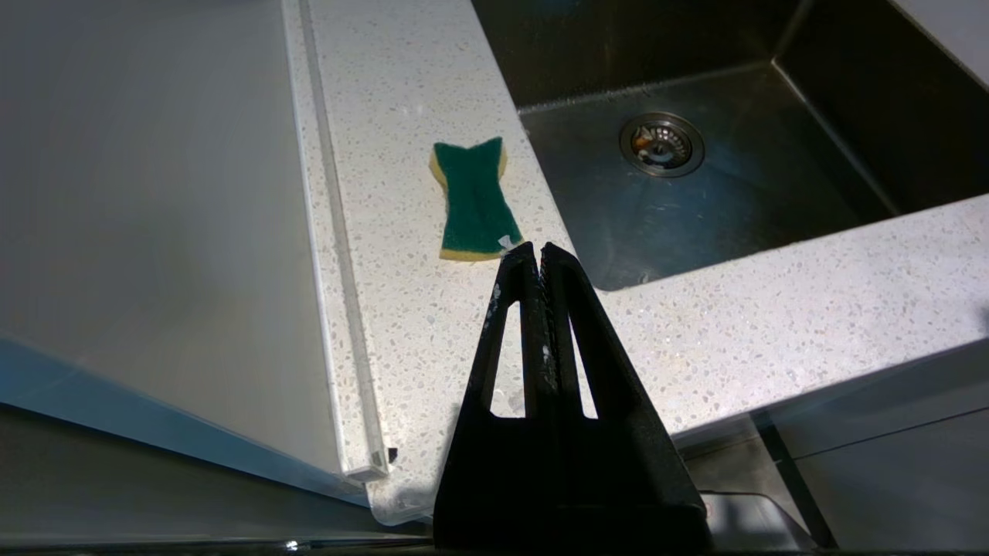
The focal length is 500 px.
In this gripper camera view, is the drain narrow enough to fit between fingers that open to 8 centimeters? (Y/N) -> N
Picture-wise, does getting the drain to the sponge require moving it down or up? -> down
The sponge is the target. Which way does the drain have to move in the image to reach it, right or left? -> left
